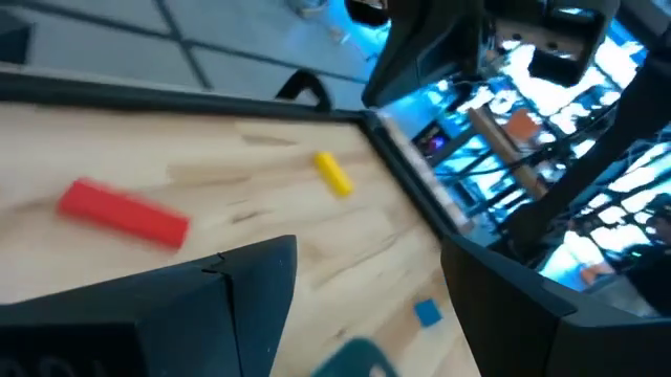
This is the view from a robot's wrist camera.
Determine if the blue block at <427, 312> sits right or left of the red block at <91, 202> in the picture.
right
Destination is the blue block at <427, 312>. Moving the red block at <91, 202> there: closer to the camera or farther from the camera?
farther
